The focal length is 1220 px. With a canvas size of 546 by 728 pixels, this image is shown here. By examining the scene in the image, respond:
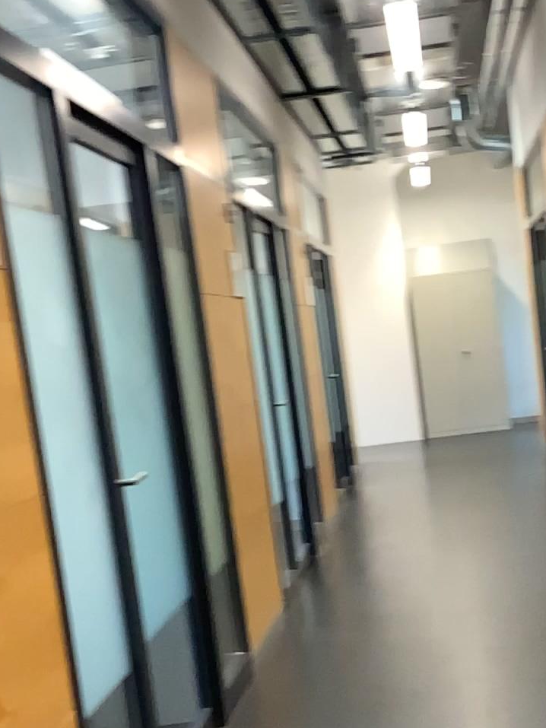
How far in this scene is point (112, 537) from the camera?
11.0 ft

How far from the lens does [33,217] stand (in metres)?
3.11

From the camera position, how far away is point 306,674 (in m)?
4.79

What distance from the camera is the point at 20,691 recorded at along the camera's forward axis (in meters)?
2.47

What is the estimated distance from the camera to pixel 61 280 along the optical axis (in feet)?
10.7
